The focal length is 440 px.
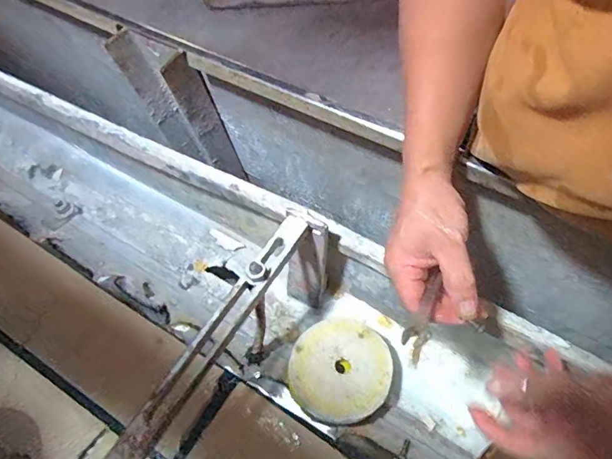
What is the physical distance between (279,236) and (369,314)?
198mm

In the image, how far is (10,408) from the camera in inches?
21.84

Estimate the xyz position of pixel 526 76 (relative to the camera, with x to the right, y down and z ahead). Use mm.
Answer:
(144, -100, 280)

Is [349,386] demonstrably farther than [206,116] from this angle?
No

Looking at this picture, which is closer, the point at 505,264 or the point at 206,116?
the point at 505,264

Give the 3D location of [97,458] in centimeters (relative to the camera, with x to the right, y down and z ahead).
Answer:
(-24.0, 26.4, 52.6)

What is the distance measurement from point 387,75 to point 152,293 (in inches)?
58.90

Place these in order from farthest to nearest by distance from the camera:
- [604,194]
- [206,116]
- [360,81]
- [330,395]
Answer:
[360,81] > [206,116] > [330,395] > [604,194]

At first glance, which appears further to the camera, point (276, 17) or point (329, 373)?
point (276, 17)

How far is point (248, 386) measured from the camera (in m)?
0.551

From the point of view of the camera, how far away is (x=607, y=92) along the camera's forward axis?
0.221 m

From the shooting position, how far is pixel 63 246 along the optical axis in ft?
2.265

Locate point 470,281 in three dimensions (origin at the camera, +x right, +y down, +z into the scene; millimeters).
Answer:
(129, 41, 338)

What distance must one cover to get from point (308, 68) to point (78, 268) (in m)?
1.463

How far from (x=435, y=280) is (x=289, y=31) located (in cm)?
176.4

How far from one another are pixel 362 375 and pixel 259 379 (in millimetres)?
132

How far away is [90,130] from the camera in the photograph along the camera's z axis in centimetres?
62.6

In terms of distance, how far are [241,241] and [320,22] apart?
60.61 inches

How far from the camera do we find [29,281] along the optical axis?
662mm

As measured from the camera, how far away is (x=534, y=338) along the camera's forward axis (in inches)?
16.77

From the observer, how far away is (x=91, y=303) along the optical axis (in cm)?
63.7

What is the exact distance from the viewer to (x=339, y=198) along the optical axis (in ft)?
2.121

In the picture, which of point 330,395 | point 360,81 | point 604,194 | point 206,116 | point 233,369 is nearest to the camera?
point 604,194
